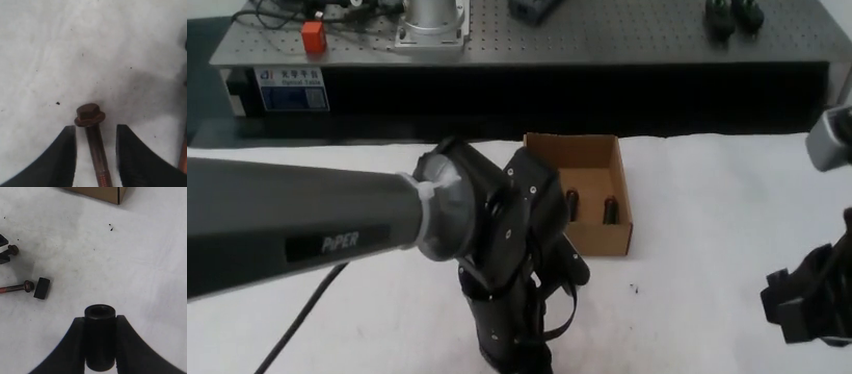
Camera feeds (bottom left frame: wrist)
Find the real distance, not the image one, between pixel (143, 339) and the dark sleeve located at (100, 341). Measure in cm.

20.3 centimetres

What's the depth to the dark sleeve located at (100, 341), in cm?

10.3 centimetres

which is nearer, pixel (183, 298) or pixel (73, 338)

pixel (73, 338)

